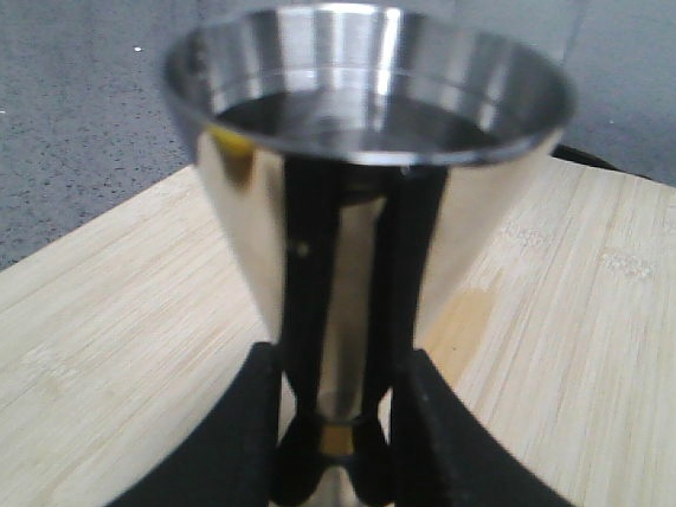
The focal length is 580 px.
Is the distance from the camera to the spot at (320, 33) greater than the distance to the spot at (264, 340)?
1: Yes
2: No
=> 2
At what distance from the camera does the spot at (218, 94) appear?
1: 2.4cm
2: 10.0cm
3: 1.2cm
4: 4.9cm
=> 2
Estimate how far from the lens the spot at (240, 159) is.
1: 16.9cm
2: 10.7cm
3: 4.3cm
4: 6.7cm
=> 4
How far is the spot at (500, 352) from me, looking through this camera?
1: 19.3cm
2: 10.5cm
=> 1
